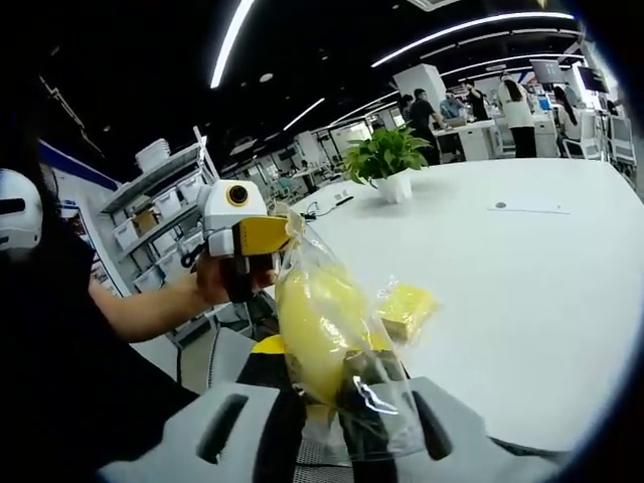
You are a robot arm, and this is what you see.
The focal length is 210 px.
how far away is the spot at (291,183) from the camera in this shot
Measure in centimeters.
~550.1 cm
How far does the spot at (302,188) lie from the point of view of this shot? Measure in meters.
~5.444 m
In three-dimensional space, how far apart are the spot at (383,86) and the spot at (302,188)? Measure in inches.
~144.5 in
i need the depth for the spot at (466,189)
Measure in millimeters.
~670 mm
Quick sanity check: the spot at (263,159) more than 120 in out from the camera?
Yes
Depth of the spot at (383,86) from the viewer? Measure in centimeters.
~446.8 cm
